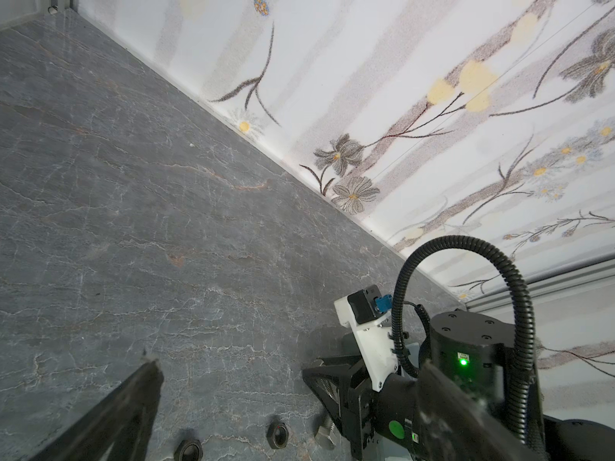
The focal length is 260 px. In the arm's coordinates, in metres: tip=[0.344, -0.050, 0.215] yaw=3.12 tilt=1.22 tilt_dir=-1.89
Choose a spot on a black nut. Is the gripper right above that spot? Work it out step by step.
Black nut: pixel (277, 434)
Spot straight below the gripper: (140, 408)
Error right in the image ≈ 0.144 m
Error up in the image ≈ -0.017 m
Image right, in the arm's axes = (cos(yaw), sin(yaw)) = (cos(3.12), sin(3.12)) = (-1.000, 0.022)
Image up, in the arm's axes = (-sin(yaw), cos(yaw)) = (-0.022, -1.000)
Move = error right × image right + error up × image up = 0.144 × (-1.000, 0.022) + (-0.017) × (-0.022, -1.000) = (-0.144, 0.020) m
New position = tip + move = (0.344, -0.050) + (-0.144, 0.020) = (0.200, -0.030) m
Distance to move = √((-0.144)² + 0.020²) = 0.145 m
Lined up (within 0.02 m)? 0.145 ≥ 0.02, so no
